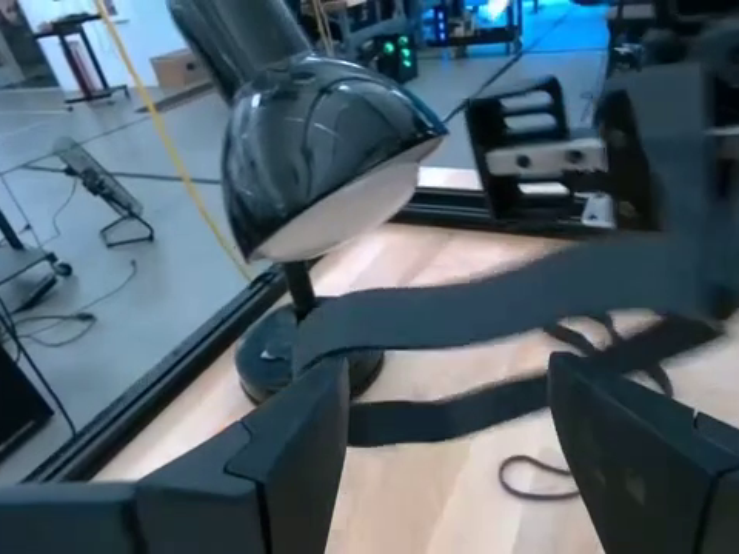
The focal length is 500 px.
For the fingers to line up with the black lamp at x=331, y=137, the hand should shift 4.3 cm left.
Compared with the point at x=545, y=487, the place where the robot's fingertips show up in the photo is higher.
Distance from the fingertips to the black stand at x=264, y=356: 33.3 cm.
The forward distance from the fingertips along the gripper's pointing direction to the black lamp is 15.1 cm.
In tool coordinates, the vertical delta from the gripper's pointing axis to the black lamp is 3.9 cm up.
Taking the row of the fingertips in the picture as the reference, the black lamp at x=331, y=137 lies above it.
